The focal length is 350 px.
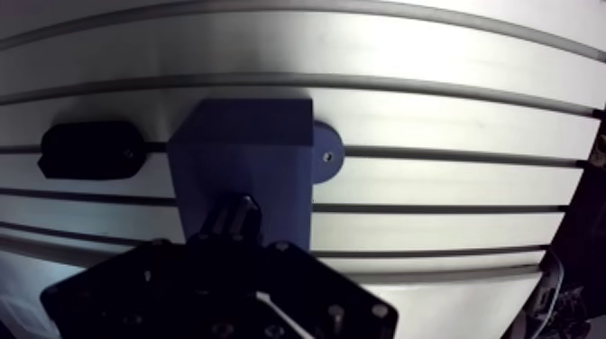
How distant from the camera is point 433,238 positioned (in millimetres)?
283

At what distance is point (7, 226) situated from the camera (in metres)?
0.302

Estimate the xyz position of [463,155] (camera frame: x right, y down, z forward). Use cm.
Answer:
(12.7, -1.8, 24.5)

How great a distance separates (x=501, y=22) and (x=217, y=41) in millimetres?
193

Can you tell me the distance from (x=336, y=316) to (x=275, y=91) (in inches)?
6.30

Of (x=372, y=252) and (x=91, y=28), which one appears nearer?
(x=91, y=28)

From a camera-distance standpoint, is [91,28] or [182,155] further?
[91,28]

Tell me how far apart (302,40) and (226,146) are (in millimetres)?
87

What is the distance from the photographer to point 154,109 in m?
0.228

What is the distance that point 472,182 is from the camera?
0.252 metres

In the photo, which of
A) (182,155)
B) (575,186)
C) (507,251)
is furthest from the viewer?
(507,251)

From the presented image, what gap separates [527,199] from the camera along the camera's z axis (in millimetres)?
259

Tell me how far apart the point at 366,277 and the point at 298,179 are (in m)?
0.175

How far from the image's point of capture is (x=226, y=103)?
21.3 centimetres

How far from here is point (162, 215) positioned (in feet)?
0.910

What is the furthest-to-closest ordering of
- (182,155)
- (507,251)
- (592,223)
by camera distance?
1. (592,223)
2. (507,251)
3. (182,155)

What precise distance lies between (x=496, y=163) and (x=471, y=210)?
0.160ft

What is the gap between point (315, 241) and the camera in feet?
0.937

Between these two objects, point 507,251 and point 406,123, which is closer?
point 406,123

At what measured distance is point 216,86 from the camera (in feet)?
0.720

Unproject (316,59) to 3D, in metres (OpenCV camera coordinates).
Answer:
(0.011, -0.075, 0.207)

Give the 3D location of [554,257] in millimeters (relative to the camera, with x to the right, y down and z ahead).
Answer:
(285, 88, 302)

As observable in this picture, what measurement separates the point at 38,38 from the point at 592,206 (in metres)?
2.243
